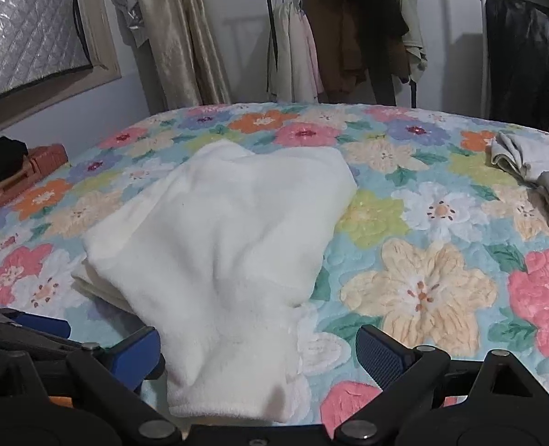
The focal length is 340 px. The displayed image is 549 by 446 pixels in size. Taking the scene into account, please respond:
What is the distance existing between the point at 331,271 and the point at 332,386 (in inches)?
5.45

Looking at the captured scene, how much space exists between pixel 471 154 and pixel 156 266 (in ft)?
1.998

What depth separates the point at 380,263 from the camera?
1.197ft

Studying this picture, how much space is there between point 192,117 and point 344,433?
1.039m

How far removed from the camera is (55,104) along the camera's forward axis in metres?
1.116

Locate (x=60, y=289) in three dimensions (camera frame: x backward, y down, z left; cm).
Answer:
(-39.1, 8.5, 28.8)

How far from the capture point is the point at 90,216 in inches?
21.65

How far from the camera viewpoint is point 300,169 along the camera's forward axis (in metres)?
0.396

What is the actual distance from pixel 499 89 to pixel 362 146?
2.464 ft

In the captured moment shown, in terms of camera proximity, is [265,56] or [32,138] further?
[265,56]

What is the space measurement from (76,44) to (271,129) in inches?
40.15

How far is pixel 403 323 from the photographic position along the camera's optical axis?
11.61 inches

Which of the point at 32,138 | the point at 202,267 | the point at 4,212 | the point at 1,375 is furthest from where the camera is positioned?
the point at 32,138

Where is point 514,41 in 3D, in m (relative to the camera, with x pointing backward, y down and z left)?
(-0.820, -0.628, -0.806)

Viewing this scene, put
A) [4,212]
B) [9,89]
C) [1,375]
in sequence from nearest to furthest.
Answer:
[1,375] < [4,212] < [9,89]

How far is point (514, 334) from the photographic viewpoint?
0.863 feet

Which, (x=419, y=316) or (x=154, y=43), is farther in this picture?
(x=154, y=43)

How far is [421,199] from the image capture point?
0.472 meters

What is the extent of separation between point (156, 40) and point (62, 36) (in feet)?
1.333

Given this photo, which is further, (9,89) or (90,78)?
(90,78)

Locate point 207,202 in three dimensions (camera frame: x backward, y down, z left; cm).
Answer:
(-35.7, -2.3, 7.0)

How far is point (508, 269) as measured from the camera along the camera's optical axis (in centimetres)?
33.1

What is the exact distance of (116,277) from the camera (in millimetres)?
299
